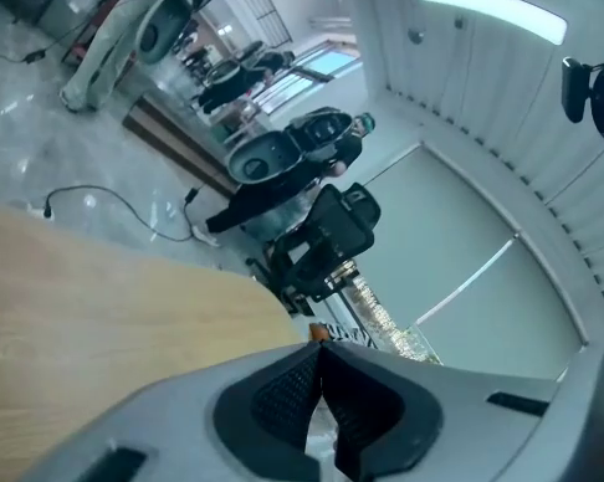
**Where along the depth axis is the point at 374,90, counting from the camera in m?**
2.40

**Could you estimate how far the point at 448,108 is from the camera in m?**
1.65

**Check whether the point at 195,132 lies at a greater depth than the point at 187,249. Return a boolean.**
True

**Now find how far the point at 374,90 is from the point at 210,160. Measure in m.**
2.65

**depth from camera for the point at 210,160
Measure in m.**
1.92

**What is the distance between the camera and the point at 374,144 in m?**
2.26

